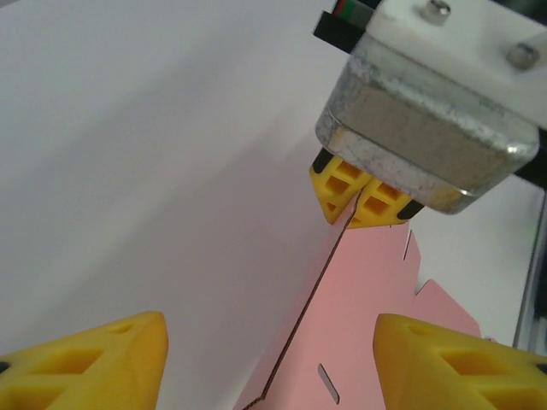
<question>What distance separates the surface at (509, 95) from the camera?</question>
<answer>6.9 centimeters from the camera.</answer>
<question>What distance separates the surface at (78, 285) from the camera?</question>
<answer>28.7 centimeters from the camera.</answer>
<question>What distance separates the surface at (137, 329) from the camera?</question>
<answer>7.8 centimeters from the camera.</answer>
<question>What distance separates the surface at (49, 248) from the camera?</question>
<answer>29.7 centimeters from the camera.</answer>
